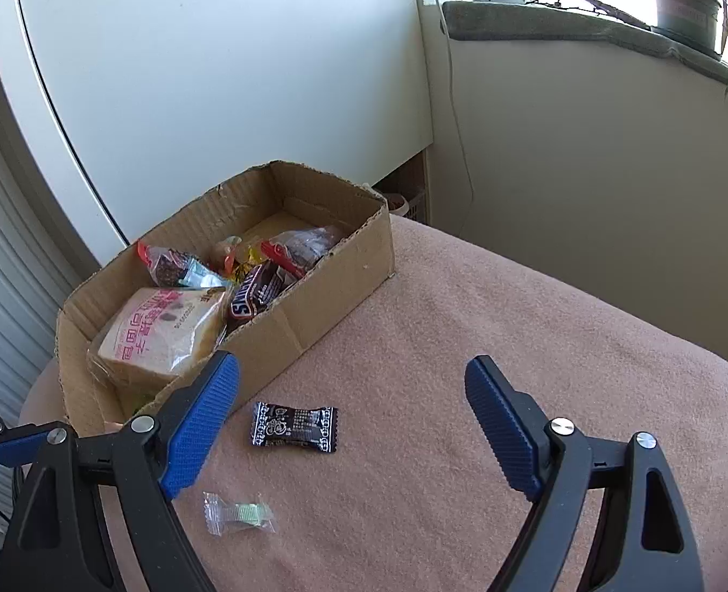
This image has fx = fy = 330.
Input: Give me the range from the camera to the spot at pixel x=145, y=182.
(A) 29.1 cm (B) 46.5 cm
Output: (A)
Input: Camera-to-spot at pixel x=527, y=189 range?
(A) 111.8 cm (B) 57.1 cm
Output: (B)
Input: Checking: how far is the spot at pixel x=606, y=88 from my camera right now?
(A) 21.3 cm (B) 34.1 cm (C) 13.3 cm
Output: (B)
Input: From this vantage point, how far off is the spot at pixel x=284, y=54?
(A) 17.4 cm (B) 33.7 cm (C) 65.4 cm
Output: (B)
Input: how far is it the spot at pixel x=119, y=315 to the spot at pixel x=575, y=384
(A) 23.5 cm (B) 33.6 cm
Output: (B)
Input: Depth estimate for the spot at pixel x=575, y=384, please.
(A) 39.4 cm (B) 17.1 cm (C) 26.0 cm
Output: (B)
Input: For this image, determine the depth of the spot at pixel x=119, y=315.
(A) 21.8 cm (B) 34.2 cm
Output: (A)
Input: Report the depth value at the spot at pixel x=202, y=183.
(A) 66.1 cm (B) 34.8 cm (C) 125.6 cm
Output: (B)
